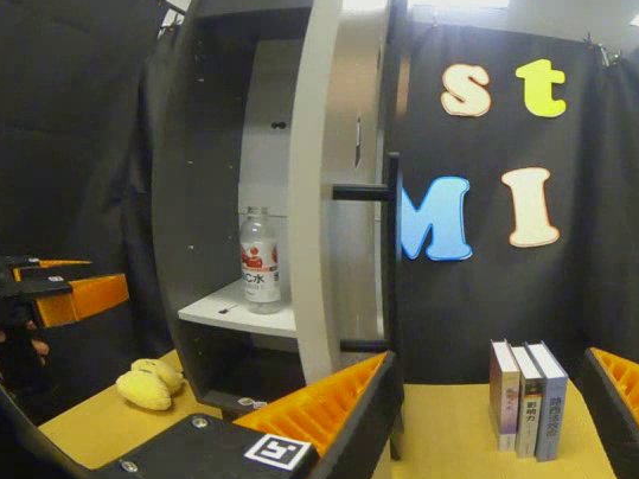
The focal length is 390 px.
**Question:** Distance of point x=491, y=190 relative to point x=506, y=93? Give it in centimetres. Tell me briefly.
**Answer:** Point x=506, y=93 and point x=491, y=190 are 44.3cm apart.

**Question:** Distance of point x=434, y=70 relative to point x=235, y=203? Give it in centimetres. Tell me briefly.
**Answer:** Point x=235, y=203 and point x=434, y=70 are 96.4cm apart.

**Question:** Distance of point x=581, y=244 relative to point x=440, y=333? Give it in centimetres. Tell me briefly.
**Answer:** Point x=440, y=333 and point x=581, y=244 are 58.2cm apart.

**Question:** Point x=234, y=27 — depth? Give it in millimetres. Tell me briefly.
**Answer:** The distance between the lens and point x=234, y=27 is 665mm.

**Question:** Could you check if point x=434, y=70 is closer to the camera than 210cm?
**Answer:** yep

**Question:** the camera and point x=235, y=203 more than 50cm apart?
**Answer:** yep

